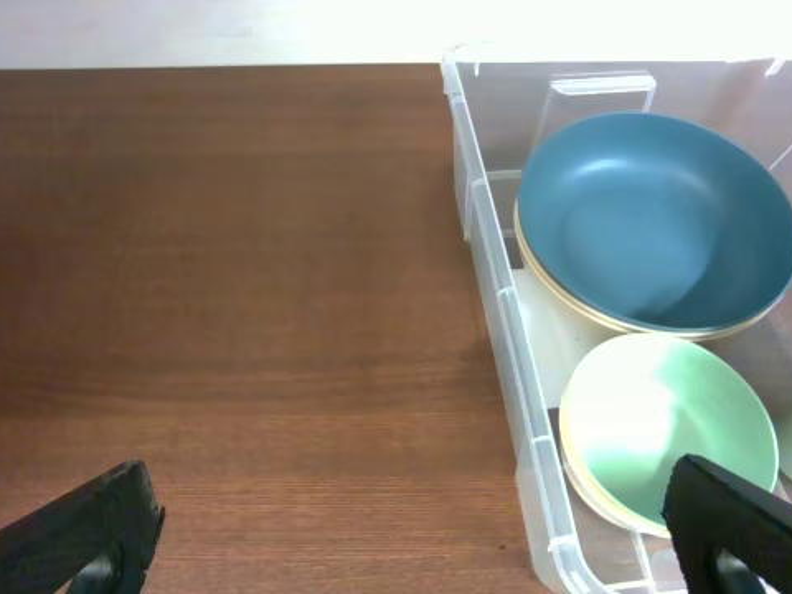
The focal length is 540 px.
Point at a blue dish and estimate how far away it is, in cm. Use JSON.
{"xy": [659, 220], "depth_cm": 44.9}
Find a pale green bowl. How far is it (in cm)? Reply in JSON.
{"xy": [659, 403], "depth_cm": 37.7}
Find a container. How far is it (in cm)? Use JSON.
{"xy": [523, 89], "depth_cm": 44.3}
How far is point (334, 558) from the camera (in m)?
0.335
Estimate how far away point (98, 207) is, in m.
0.497
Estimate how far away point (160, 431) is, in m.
0.380
